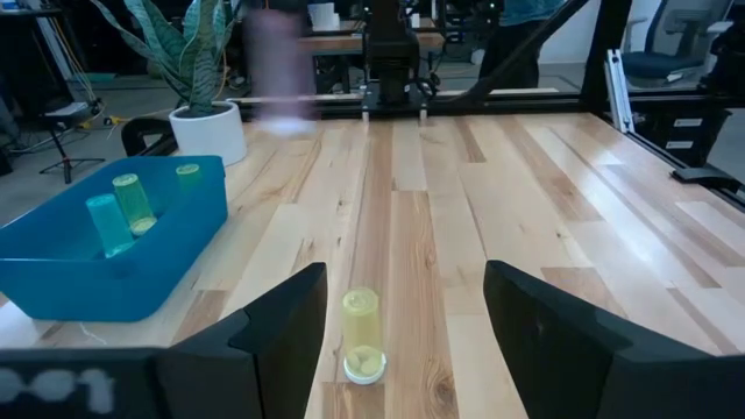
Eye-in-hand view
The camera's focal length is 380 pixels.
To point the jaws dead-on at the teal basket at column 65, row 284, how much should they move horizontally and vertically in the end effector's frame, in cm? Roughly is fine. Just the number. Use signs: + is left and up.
(23, -8)

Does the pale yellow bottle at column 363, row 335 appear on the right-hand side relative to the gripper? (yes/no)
no

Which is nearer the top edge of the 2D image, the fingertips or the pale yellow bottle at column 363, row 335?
the fingertips

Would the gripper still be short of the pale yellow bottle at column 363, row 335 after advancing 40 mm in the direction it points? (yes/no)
yes

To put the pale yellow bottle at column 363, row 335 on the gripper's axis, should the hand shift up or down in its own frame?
down

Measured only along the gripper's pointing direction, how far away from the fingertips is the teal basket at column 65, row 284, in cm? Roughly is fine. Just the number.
14

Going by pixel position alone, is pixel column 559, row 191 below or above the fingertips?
above

